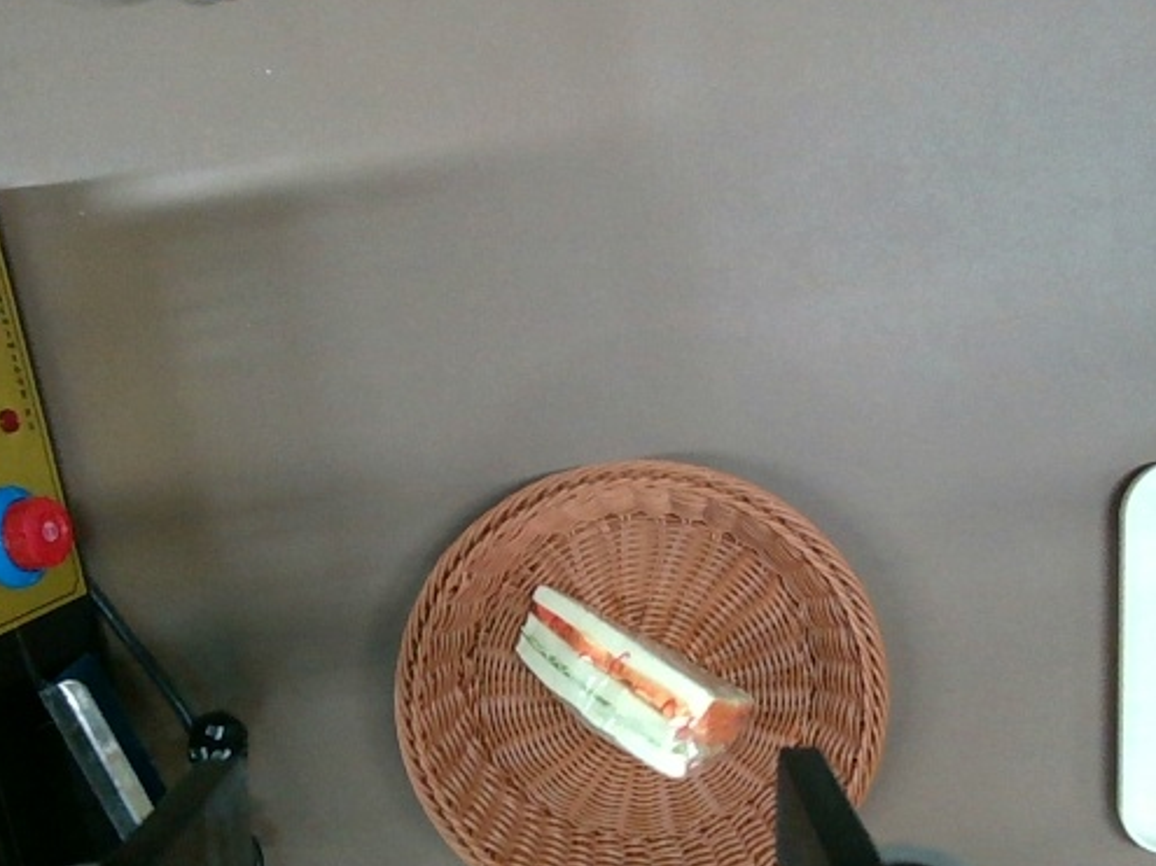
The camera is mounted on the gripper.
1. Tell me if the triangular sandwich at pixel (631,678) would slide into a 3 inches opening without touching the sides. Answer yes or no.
Yes.
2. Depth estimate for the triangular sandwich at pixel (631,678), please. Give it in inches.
20.4 inches.
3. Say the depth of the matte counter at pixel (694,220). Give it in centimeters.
54.7 centimeters.
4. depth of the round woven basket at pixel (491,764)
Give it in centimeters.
58.3 centimeters.
